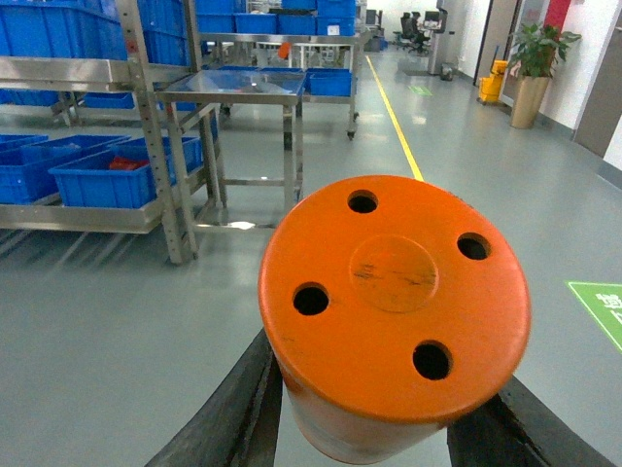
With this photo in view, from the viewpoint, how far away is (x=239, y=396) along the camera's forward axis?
0.229ft

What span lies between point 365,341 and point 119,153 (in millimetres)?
2191

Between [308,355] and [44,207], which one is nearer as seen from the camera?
[308,355]

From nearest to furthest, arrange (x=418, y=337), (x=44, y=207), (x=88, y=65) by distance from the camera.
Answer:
(x=418, y=337) → (x=88, y=65) → (x=44, y=207)

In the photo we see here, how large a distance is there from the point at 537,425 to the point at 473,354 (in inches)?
0.68

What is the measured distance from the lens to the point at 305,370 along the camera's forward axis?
2.45 inches

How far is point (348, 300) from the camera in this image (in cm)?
6.4

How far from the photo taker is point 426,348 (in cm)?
6.4

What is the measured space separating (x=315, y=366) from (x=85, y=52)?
1594 millimetres

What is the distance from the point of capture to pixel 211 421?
66mm

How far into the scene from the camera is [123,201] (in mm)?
1583

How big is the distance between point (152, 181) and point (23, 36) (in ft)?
2.051

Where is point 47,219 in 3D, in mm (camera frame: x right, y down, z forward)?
(-1110, -94, 1597)

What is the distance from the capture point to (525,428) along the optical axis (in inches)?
2.54

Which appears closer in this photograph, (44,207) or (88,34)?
(88,34)

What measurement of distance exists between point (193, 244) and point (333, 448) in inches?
75.45

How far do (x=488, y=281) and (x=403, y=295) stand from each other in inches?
0.57

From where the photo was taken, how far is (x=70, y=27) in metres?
1.243

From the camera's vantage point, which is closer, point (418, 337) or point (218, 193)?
point (418, 337)

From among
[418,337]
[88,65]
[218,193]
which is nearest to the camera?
[418,337]

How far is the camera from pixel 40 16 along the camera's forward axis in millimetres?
1232

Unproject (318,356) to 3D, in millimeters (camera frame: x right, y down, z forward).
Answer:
(0, 18, 63)

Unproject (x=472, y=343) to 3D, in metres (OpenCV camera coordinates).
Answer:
(0.025, 0.017, 0.063)
